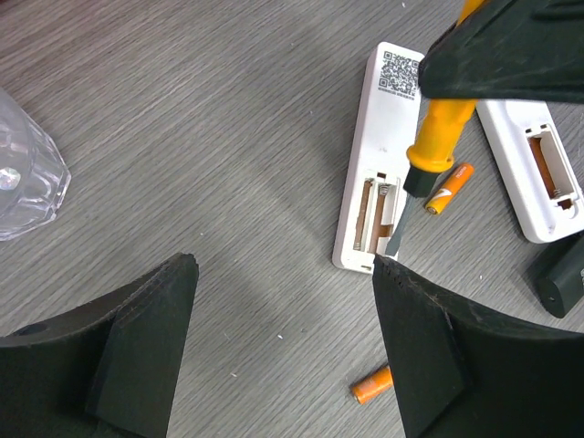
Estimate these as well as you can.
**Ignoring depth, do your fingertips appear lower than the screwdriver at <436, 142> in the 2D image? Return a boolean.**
True.

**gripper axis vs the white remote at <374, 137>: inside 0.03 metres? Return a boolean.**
false

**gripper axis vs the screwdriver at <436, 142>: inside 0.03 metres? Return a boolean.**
false

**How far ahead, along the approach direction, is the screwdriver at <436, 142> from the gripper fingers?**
27 millimetres more.

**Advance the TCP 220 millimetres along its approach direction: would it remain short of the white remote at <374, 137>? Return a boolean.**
false

